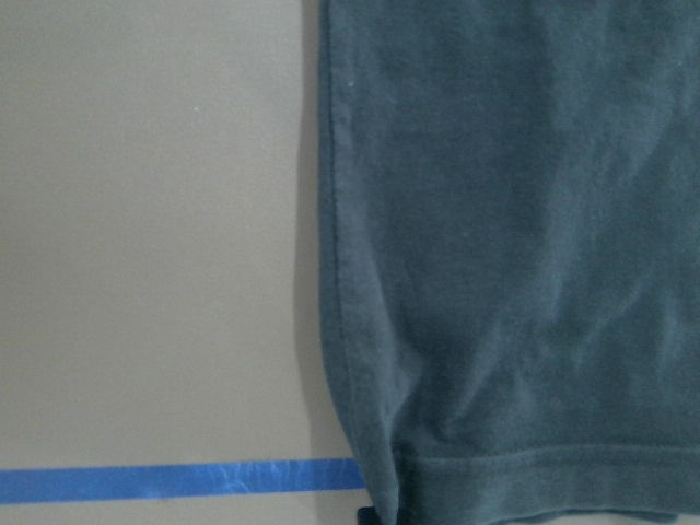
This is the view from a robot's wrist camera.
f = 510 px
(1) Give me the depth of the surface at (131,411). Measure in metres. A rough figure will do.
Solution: About 0.14 metres
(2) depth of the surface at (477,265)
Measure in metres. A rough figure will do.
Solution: About 0.16 metres
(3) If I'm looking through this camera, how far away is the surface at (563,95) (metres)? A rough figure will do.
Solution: About 0.16 metres
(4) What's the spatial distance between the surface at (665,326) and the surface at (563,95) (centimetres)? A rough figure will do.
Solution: About 9 centimetres
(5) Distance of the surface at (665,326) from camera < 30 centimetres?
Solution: Yes
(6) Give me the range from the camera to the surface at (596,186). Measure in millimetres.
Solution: About 171 millimetres
